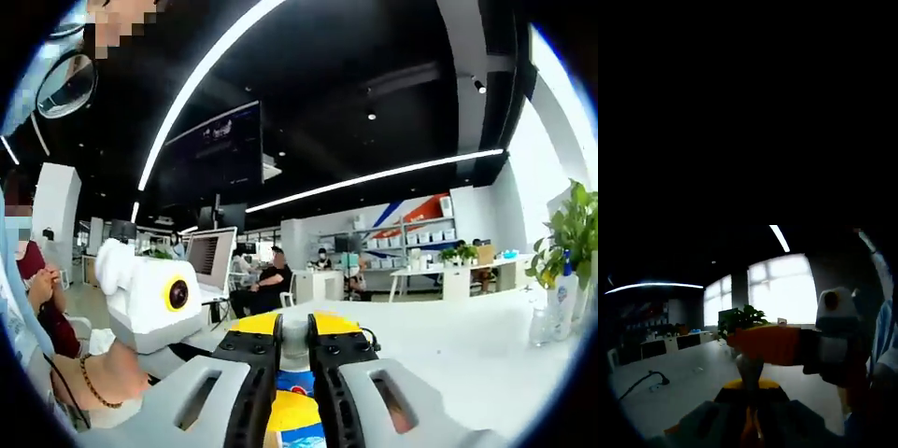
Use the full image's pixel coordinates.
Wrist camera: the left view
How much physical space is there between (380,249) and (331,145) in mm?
2948

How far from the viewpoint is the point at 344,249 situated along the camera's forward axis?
3986 mm

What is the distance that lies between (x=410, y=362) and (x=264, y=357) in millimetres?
433

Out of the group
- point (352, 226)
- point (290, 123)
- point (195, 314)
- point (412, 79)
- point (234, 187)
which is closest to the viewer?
point (195, 314)

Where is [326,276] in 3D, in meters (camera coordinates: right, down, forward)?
(0.576, 0.985, 3.647)

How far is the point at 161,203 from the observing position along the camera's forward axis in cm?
79.9

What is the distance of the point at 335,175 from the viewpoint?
415.5 centimetres

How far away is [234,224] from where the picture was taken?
199.0cm

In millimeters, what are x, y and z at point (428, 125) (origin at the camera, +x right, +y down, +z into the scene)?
(2099, -1583, 2333)

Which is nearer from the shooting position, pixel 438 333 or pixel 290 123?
pixel 438 333

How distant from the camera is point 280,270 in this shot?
97.86 inches

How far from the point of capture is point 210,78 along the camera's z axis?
1741 mm

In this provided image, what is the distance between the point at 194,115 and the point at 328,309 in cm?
288.8

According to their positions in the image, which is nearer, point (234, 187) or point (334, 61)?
point (234, 187)

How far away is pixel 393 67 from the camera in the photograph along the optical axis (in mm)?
1520

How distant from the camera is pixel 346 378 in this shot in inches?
1.84

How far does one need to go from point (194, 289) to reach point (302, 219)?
6.347 metres

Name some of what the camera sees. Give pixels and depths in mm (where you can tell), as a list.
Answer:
- white cap (295, 333): 98 mm
- toothpaste tube (297, 411)
